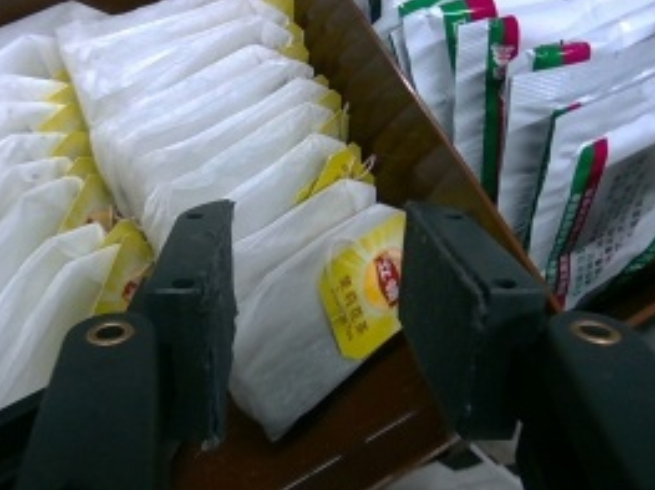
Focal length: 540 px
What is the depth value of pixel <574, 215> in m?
About 0.134 m.
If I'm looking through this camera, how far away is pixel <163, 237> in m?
About 0.114 m.
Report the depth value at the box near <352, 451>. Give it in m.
About 0.110 m.
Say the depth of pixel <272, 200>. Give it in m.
About 0.121 m.
